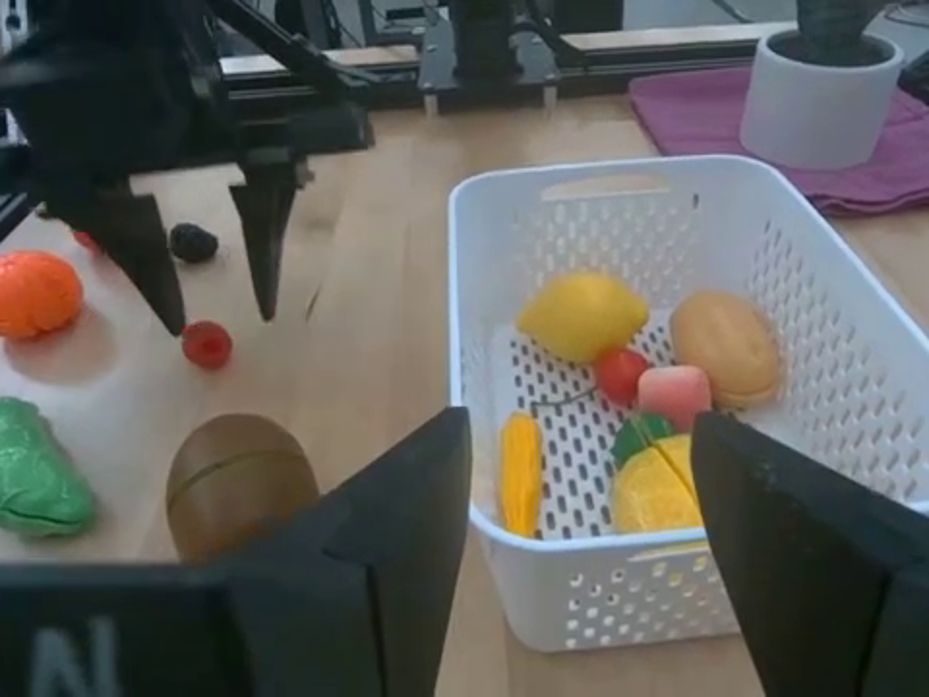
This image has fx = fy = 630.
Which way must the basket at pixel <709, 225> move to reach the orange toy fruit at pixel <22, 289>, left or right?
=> left
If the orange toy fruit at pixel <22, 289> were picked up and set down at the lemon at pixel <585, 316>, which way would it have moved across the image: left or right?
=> right
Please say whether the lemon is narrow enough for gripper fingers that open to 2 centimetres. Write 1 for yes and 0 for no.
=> 0
